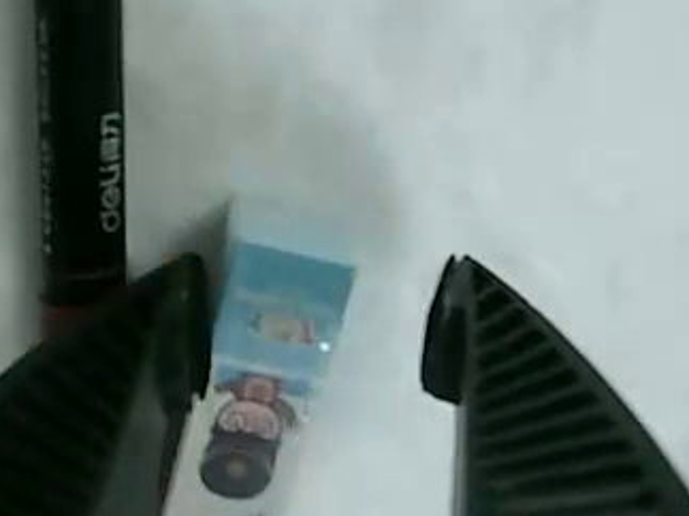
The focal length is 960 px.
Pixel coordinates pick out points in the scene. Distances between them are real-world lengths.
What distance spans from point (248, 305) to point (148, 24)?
38 mm

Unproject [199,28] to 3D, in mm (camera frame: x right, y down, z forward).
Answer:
(-19, -30, 122)

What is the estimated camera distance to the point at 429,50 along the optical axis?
0.127 m

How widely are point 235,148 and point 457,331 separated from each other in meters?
0.038

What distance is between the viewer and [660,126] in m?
0.134

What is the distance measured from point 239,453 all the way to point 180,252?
0.028 m

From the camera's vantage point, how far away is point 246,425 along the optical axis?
0.423 ft

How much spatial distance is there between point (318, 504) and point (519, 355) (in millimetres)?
50

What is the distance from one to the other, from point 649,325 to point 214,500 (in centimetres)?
6.8

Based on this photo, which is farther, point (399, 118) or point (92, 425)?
point (399, 118)

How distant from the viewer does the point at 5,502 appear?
93 mm

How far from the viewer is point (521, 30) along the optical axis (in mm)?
127

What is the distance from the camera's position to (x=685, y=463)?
0.155 meters

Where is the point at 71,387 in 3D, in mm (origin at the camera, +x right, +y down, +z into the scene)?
(-30, 14, 107)

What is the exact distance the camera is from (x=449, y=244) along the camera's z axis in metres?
0.137

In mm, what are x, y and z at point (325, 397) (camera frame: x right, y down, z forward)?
(-3, 20, 143)

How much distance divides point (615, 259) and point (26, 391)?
0.083m

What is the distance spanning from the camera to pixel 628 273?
0.465ft

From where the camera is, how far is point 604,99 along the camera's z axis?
0.433 ft

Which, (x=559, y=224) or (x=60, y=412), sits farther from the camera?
(x=559, y=224)

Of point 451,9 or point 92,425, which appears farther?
point 451,9
